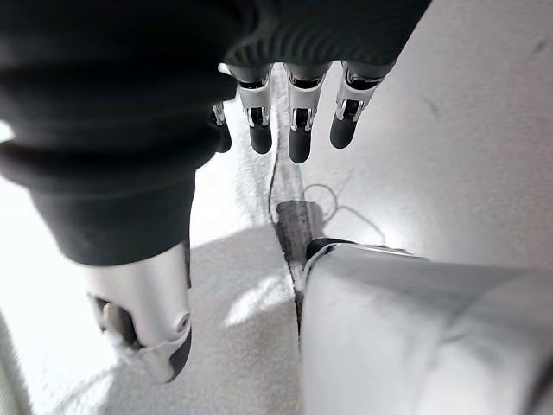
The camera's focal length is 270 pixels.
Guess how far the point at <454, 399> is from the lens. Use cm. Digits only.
9.6
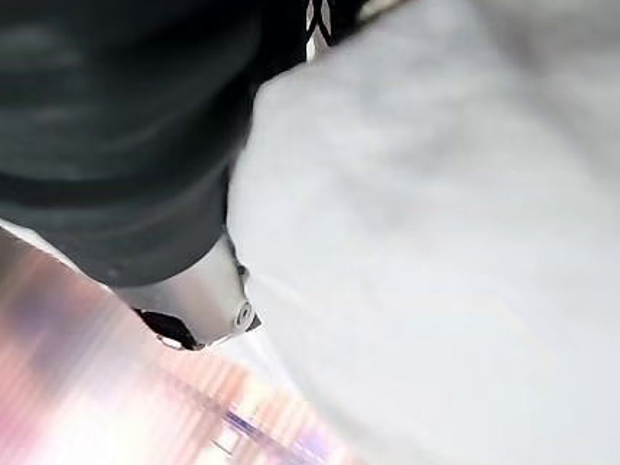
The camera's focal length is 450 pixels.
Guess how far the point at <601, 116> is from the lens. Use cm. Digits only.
8.5
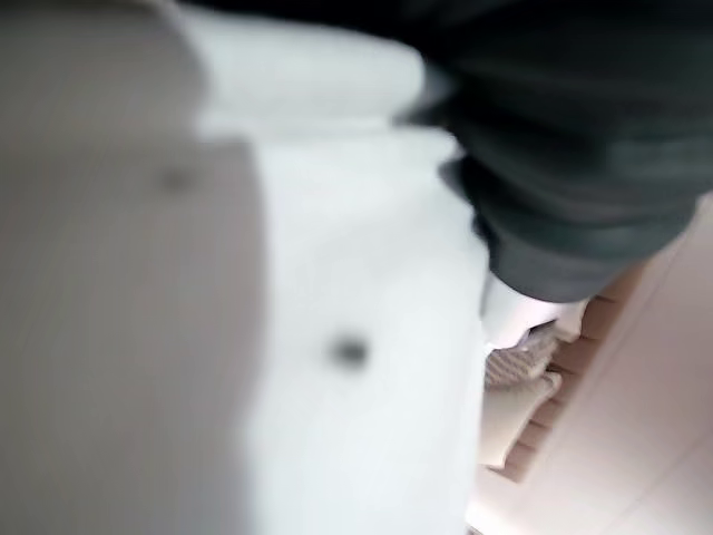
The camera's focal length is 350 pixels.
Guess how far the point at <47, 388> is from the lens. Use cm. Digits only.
10.2
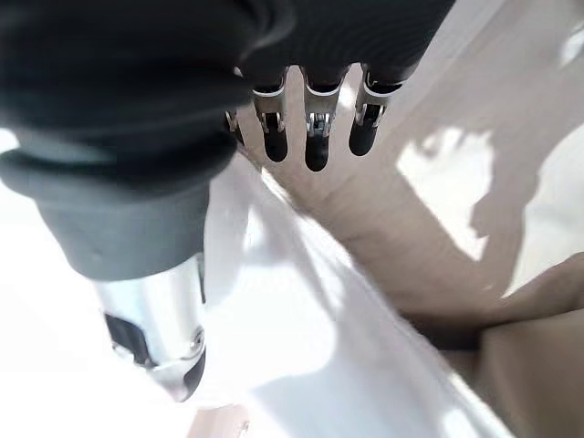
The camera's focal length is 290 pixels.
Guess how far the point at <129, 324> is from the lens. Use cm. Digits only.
8.5
